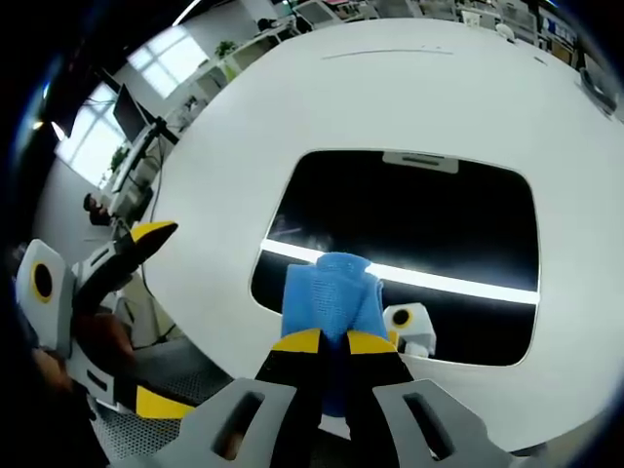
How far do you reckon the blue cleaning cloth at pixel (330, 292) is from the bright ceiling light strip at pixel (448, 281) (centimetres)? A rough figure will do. Approx. 8 centimetres
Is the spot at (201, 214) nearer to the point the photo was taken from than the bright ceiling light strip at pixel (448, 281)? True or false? False
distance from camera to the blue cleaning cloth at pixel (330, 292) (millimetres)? Approx. 109 millimetres
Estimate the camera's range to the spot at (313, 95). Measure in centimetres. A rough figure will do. Approx. 27 centimetres
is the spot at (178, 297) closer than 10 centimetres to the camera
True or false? False
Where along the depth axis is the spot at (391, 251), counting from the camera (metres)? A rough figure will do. Approx. 0.14 metres
